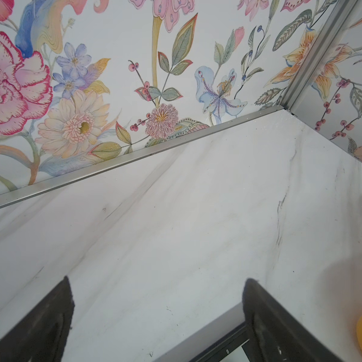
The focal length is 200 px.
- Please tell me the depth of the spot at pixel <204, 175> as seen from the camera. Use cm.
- 43.6 centimeters
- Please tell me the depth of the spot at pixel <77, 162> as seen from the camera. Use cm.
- 40.1 centimeters
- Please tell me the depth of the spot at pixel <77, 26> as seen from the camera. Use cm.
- 26.4 centimeters
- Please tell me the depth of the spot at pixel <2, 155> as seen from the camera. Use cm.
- 30.7 centimeters
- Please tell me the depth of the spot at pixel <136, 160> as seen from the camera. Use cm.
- 43.0 centimeters
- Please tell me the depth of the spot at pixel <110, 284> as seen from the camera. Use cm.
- 28.0 centimeters
